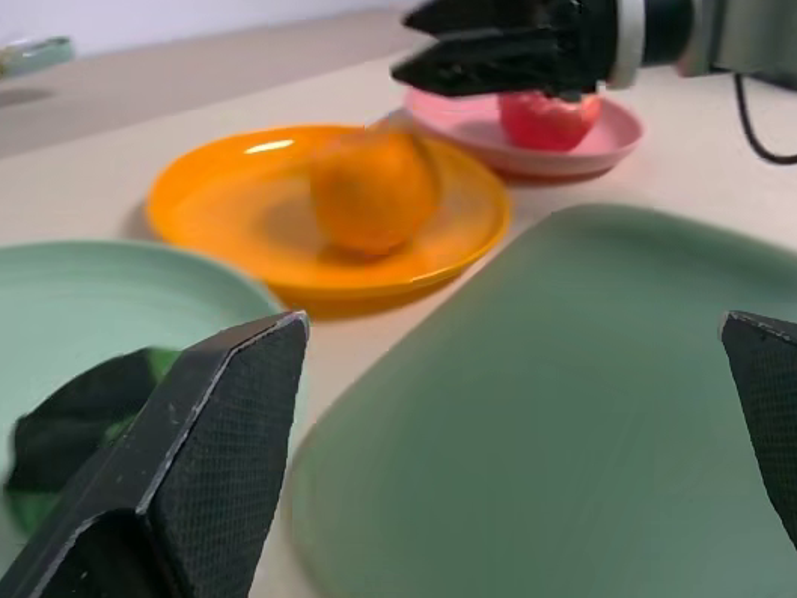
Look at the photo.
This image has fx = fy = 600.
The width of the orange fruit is 6.2 centimetres.
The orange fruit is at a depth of 28.3 centimetres.
